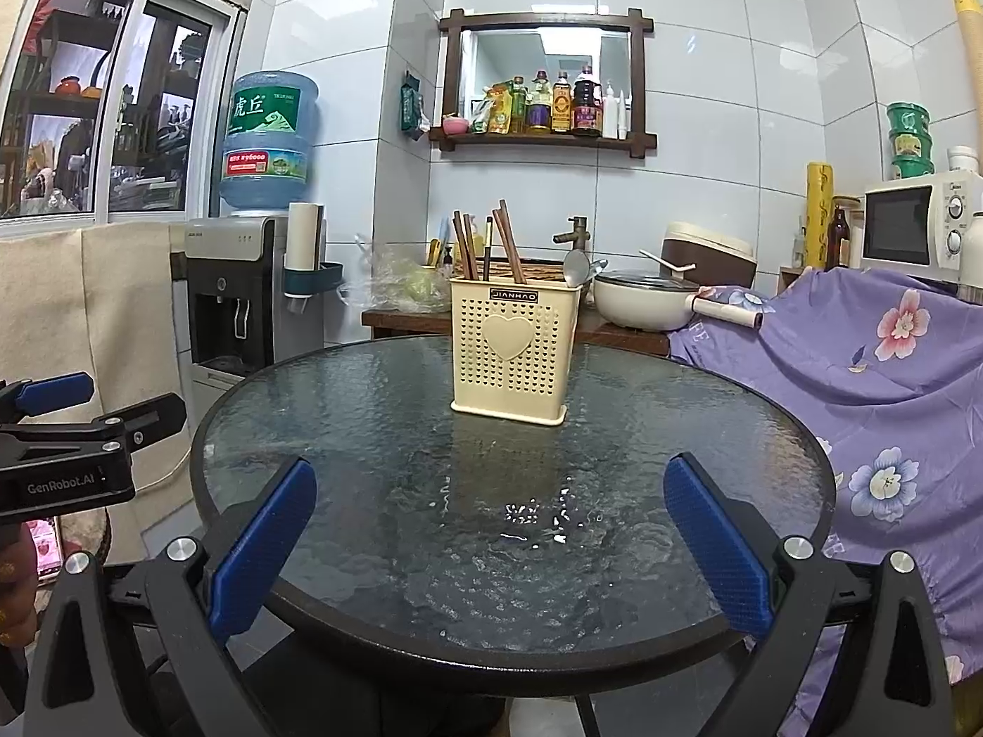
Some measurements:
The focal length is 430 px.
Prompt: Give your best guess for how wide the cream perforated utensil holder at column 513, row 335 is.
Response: 133 mm

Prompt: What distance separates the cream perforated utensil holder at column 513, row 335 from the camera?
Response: 470 mm

